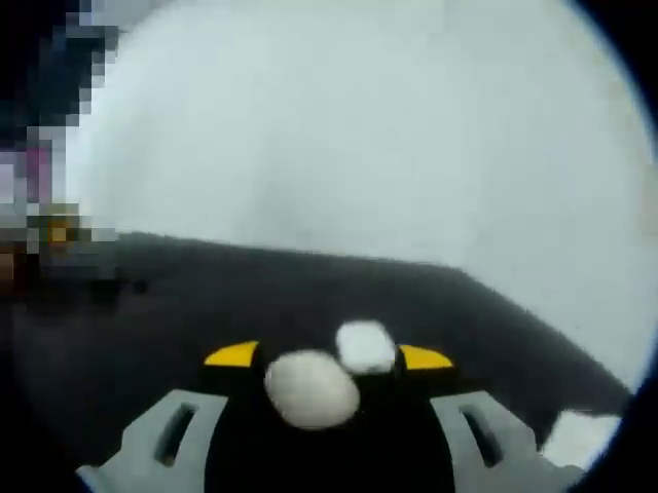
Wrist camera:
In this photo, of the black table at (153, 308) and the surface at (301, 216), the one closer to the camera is the black table at (153, 308).
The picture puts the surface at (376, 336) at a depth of 7.4 inches.
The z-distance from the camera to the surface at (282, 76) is 19.9 inches.
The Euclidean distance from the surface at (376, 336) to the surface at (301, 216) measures 17.9 inches.
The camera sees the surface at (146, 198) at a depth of 24.3 inches.
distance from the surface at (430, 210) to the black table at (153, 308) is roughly 24.9 inches
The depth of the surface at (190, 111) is 21.5 inches.
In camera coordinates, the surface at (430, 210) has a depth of 21.7 inches.
